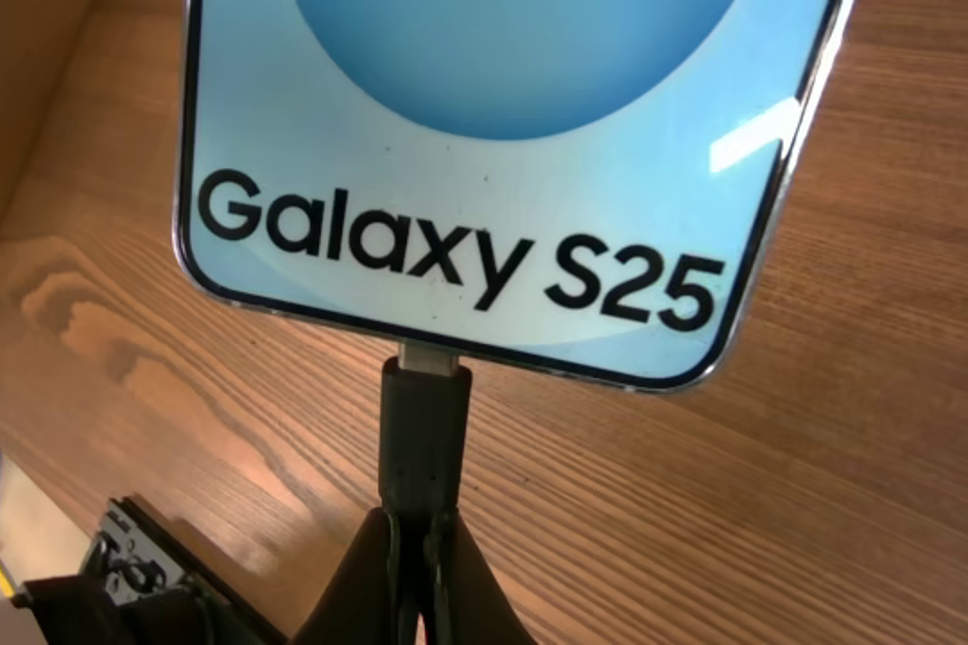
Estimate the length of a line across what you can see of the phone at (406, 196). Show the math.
Physical size ≈ 7.4 cm
Opposite edges: (176, 196), (784, 196)
Apparent size = 784 - 176 = 608 px
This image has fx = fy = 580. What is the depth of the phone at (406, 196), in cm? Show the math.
Depth = focal length * physical size / apparent size = 580 * 7.4 / 608 = 7.1 cm
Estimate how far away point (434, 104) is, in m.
0.069
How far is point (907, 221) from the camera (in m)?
0.309
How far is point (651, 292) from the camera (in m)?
0.069
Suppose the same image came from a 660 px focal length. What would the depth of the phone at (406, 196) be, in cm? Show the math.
Depth = focal length * physical size / apparent size = 660 * 7.4 / 608 = 8.0 cm
